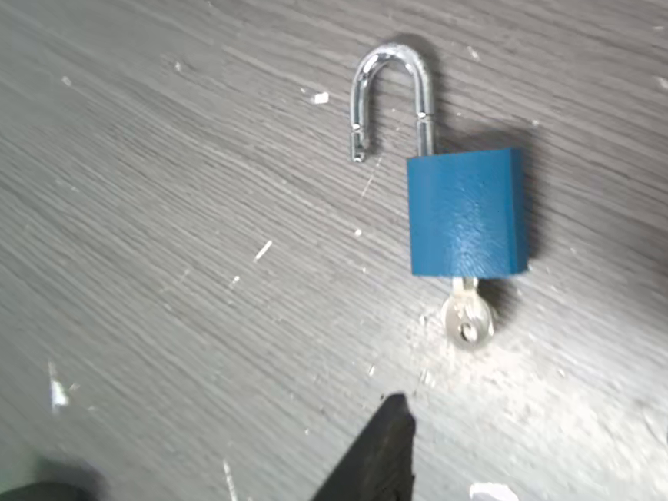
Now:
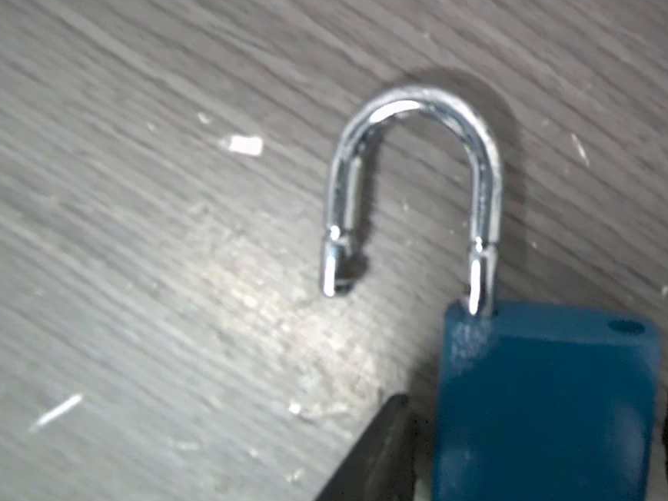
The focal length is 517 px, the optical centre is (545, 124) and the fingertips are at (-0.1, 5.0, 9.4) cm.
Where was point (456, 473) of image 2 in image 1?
[418, 243]
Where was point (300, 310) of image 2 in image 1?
[355, 177]
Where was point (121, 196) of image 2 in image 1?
[276, 137]
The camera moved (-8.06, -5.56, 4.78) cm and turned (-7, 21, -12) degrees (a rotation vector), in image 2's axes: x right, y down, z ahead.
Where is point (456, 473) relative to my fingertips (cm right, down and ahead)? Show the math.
Same point in image 1: (418, 243)
Lens distortion: small
With the camera's turn undone = (418, 243) rotated by (7, -21, 12) degrees = (171, 138)
Parallax in y = 138 - 473 = -335 px
Pixels from centre = 138 - 124 = 14 px
Depth = (focal length * move down - pixels from centre * move ahead) / parallax = (517 * (-5.56) - 14 * 4.78) / (-335) = (-2874.52 - 66.92) / (-335) = -2941.44 / (-335) = 8.8 cm
Right of the camera ~ -1.5 cm
Down from the camera ~ 5.5 cm
From the fingertips = (right, down, depth) - fingertips = (-1.5, 5.5, 8.8) - (-0.1, 5.0, 9.4) = (-1.4, 0.5, -0.6) cm
Would closing now pinch that exact spot? yes
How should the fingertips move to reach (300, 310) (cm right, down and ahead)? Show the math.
Same point in image 1: (355, 177)
Lens distortion: small
With the camera's turn undone = (355, 177) rotated by (7, -21, 12) degrees = (92, 45)
Parallax in y = 45 - 310 = -265 px
Pixels from centre = 45 - 124 = -79 px
Depth = (focal length * move down - pixels from centre * move ahead) / parallax = (517 * (-5.56) - (-79) * 4.78) / (-265) = (-2874.52 - (-377.62)) / (-265) = -2496.9 / (-265) = 9.4 cm
Right of the camera ~ -4.4 cm
Down from the camera ~ 3.1 cm
From the fingertips = (right, down, depth) - fingertips = (-4.4, 3.1, 9.4) - (-0.1, 5.0, 9.4) = (-4.3, -1.9, 0.0) cm
Would closing now pinch that exact spot? maybe
